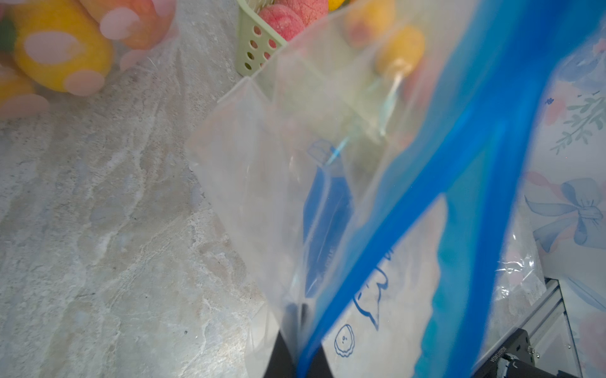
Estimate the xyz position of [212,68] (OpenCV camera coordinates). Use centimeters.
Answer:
(-9.2, -12.4, 22.7)

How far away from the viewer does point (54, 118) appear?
0.169 m

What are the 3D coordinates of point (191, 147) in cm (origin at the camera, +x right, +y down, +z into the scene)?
(-10.6, -4.1, 20.9)

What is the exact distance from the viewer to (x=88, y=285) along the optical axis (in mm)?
167

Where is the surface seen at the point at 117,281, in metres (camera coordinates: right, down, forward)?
(-0.149, 0.069, 0.174)

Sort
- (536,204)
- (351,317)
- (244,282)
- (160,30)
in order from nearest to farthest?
1. (160,30)
2. (244,282)
3. (351,317)
4. (536,204)

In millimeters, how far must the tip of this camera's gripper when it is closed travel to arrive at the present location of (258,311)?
145

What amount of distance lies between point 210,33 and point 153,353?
29.5 cm

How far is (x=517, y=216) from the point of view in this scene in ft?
1.539

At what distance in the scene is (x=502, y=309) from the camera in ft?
1.322

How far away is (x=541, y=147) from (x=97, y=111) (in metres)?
0.811

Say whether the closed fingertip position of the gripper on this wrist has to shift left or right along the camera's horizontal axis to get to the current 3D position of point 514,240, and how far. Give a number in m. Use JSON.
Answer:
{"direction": "right", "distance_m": 0.460}

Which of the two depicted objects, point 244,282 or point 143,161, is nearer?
point 143,161

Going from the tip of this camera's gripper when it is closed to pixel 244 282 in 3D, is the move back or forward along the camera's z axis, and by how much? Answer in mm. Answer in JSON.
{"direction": "forward", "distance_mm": 121}

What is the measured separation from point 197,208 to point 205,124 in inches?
3.18

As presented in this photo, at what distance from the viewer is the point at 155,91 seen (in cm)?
20.1

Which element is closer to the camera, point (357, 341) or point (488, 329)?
point (357, 341)

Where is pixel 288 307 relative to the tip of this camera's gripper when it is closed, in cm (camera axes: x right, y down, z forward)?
(-1.1, 6.1, 12.5)

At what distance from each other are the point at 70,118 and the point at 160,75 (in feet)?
0.260

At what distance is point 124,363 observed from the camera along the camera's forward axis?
0.561 feet

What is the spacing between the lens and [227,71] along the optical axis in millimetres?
232

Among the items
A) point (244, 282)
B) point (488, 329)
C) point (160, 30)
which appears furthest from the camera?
point (488, 329)

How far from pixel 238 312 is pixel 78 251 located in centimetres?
13.9

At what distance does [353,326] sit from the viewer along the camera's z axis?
0.850 ft

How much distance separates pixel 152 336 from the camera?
0.180m

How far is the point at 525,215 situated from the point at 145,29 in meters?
0.729

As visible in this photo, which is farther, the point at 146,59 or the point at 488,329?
the point at 488,329
